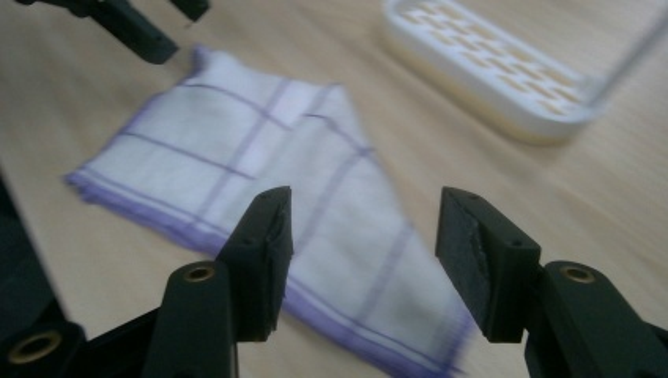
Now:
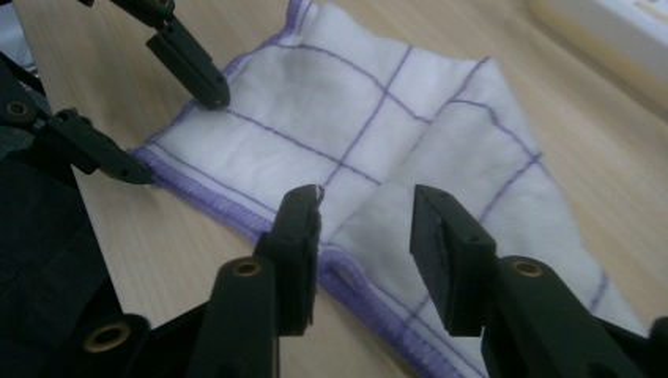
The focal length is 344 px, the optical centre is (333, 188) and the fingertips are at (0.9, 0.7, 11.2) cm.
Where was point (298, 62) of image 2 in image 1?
[199, 97]
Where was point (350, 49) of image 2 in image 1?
[235, 85]
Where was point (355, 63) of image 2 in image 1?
[239, 95]
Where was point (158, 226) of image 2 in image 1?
[92, 233]
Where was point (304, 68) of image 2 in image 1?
[203, 101]
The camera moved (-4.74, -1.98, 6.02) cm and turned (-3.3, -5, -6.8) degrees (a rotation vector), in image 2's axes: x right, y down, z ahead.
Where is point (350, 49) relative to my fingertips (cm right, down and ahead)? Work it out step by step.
Match in image 1: (235, 85)
Lens distortion: small
Without the rotation = (235, 85) rotated by (3.3, 5, 6.8) degrees = (279, 56)
Parallax in x = 279 − 350 = -71 px
Pixels from centre = 279 − 333 = -54 px
Depth = (focal length × move right − pixels from centre × move ahead) / parallax = (344 × (-4.74) − (-54) × 6.02) / (-71) = (-1630.56 − (-325.08)) / (-71) = -1305.48 / (-71) = 18.4 cm
Right of the camera = (x − centre x) × depth / focal length = (350 − 333) × 18.4 / 344 = 0.9 cm
Down from the camera = (y − centre y) × depth / focal length = (49 − 188) × 18.4 / 344 = -7.4 cm
From the fingertips = (right, down, depth) − fingertips = (0.9, -7.4, 18.4) − (0.9, 0.7, 11.2) = (0.0, -8.1, 7.2) cm
Between the fingers? no
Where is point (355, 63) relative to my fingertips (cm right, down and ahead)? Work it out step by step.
Match in image 1: (239, 95)
Lens distortion: small
Without the rotation = (239, 95) rotated by (3.3, 5, 6.8) degrees = (282, 67)
Parallax in x = 282 − 355 = -73 px
Pixels from centre = 282 − 333 = -51 px
Depth = (focal length × move right − pixels from centre × move ahead) / parallax = (344 × (-4.74) − (-51) × 6.02) / (-73) = (-1630.56 − (-307.02)) / (-73) = -1323.54 / (-73) = 18.1 cm
Right of the camera = (x − centre x) × depth / focal length = (355 − 333) × 18.1 / 344 = 1.2 cm
Down from the camera = (y − centre y) × depth / focal length = (63 − 188) × 18.1 / 344 = -6.6 cm
From the fingertips = (right, down, depth) − fingertips = (1.2, -6.6, 18.1) − (0.9, 0.7, 11.2) = (0.3, -7.3, 6.9) cm
Between the fingers? no
